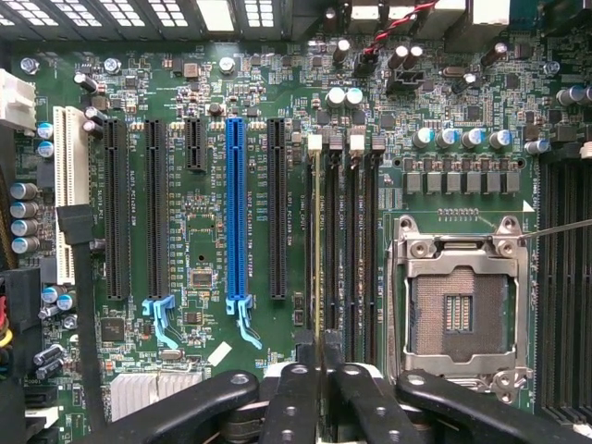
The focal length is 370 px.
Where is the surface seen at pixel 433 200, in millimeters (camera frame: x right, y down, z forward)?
(74, -14, 195)

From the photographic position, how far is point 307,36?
191 mm

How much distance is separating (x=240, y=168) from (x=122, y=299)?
0.090m

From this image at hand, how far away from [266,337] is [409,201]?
0.105 metres

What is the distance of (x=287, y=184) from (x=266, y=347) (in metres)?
0.088

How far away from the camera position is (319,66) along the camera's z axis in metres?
0.191

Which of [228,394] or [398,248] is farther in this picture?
[398,248]

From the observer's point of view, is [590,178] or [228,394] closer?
[228,394]

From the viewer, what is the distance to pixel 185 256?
19.3cm

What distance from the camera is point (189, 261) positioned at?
0.193 m

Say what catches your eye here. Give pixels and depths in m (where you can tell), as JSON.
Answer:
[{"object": "empty processor socket", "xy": [458, 310], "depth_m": 0.195}, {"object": "ram", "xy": [316, 240]}]

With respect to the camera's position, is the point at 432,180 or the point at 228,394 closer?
the point at 228,394

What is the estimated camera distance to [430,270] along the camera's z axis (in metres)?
0.189

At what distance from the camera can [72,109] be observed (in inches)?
6.92

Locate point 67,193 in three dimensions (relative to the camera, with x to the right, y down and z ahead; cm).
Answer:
(-11.0, -1.6, 17.5)

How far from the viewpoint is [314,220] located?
7.50 inches

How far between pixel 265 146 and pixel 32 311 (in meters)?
0.144

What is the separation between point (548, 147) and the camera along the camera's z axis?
0.633ft
